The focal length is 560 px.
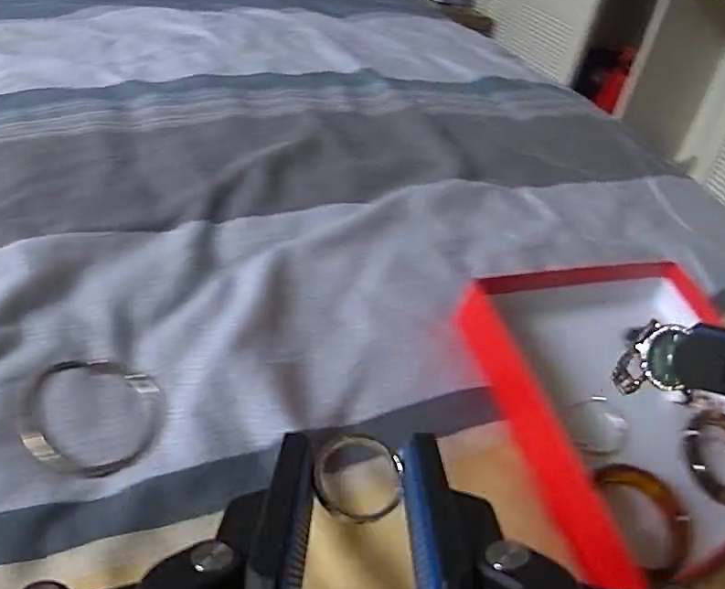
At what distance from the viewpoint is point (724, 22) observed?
1.41 meters

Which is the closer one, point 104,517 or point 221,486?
point 104,517

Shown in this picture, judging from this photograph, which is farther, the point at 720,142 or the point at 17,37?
the point at 720,142

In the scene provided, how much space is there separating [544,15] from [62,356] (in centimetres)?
177.9

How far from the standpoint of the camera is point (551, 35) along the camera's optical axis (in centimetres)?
157.9

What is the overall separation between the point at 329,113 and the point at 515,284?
29.1 centimetres

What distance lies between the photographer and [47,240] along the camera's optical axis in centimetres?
31.9

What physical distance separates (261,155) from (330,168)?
58 millimetres

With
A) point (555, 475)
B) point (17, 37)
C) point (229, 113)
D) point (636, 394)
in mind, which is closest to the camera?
point (555, 475)

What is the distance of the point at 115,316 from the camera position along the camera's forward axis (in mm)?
298

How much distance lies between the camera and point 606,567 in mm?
226

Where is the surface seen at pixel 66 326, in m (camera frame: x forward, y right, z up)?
(0.282, -0.165, -0.017)

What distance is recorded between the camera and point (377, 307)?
34.7cm

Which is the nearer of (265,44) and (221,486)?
(221,486)

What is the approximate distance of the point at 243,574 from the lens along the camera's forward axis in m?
0.08

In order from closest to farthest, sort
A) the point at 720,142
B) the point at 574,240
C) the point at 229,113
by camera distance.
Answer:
the point at 574,240 → the point at 229,113 → the point at 720,142

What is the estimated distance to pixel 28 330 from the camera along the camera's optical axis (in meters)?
0.27

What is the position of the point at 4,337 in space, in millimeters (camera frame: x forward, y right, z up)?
(259, -194, -23)

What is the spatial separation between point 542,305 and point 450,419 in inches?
4.87

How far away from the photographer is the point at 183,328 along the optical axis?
0.30 m

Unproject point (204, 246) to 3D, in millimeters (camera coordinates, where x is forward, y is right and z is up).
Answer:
(357, -103, 32)

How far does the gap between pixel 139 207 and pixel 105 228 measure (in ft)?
0.11
